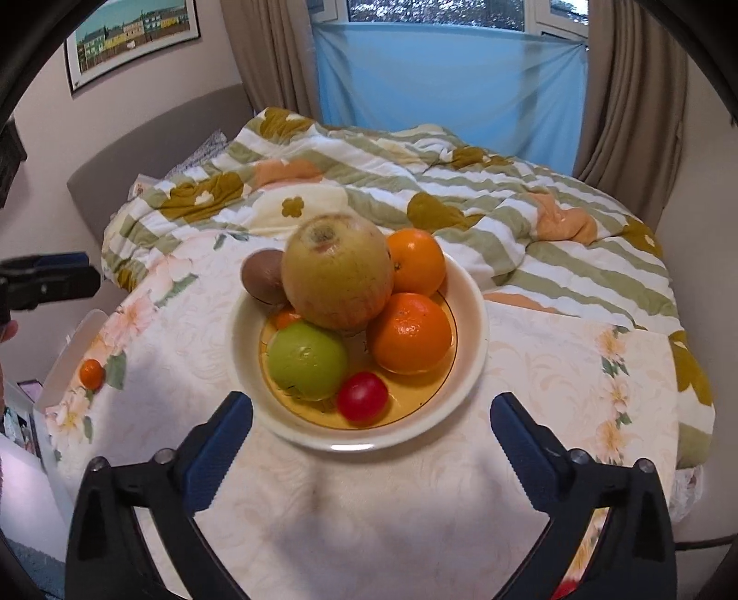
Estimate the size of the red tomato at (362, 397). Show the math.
Real span ≈ 3.4 cm
Opposite edges: (344, 416), (381, 379)
Apparent span = sqrt((381 - 344)^2 + (416 - 379)^2) = 52 px
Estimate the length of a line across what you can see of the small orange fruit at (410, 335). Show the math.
Real span ≈ 5.6 cm
Opposite edges: (384, 368), (436, 303)
Apparent span = sqrt((436 - 384)^2 + (368 - 303)^2) = 83 px
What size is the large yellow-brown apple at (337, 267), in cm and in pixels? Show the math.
Real span ≈ 6.9 cm
Opposite edges: (337, 213), (337, 329)
Apparent span = 329 - 213 = 116 px
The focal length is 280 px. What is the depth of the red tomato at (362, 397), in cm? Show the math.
Distance = focal length * real span / apparent span = 280 * 3.4 / 52 = 18.3 cm
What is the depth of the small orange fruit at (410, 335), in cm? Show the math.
Distance = focal length * real span / apparent span = 280 * 5.6 / 83 = 18.9 cm
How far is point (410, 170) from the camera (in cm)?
82.8
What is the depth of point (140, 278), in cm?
67.8
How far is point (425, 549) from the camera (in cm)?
13.0
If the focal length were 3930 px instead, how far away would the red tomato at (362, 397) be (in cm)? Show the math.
Distance = focal length * real span / apparent span = 3930 * 3.4 / 52 = 257.0 cm
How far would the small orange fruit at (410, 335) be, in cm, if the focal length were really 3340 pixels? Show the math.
Distance = focal length * real span / apparent span = 3340 * 5.6 / 83 = 225.3 cm
